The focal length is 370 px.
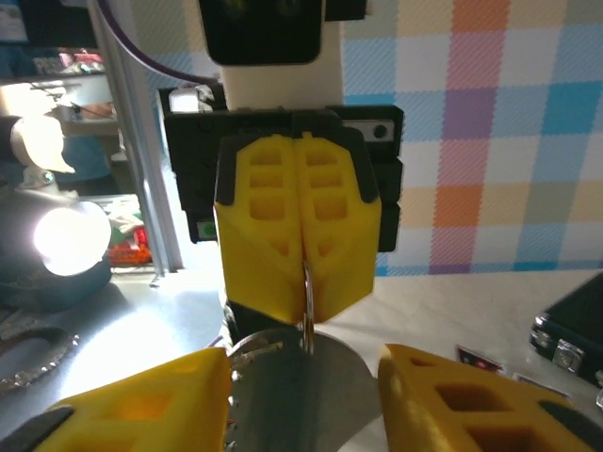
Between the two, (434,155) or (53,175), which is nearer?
(434,155)

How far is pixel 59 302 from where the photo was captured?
663 millimetres

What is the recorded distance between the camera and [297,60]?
0.137 metres

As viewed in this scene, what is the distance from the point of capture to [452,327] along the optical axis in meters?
0.579

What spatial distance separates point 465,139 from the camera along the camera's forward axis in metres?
0.667

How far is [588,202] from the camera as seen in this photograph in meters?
0.707

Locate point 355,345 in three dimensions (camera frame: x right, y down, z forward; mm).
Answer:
(88, 178, 558)

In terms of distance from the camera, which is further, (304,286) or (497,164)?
(497,164)

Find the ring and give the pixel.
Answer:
(307, 299)

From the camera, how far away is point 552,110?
64.0 cm

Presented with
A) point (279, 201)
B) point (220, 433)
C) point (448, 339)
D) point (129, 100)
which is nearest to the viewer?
point (220, 433)

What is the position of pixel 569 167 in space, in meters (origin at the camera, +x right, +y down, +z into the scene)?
(0.505, -0.112, 0.680)

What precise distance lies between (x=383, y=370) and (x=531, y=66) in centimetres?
71.0

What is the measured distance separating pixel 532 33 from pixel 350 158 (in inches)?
25.98

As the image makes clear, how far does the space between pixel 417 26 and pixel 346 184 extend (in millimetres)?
601

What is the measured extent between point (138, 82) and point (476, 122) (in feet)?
1.984

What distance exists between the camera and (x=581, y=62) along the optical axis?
0.607 metres

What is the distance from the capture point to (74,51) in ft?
2.489
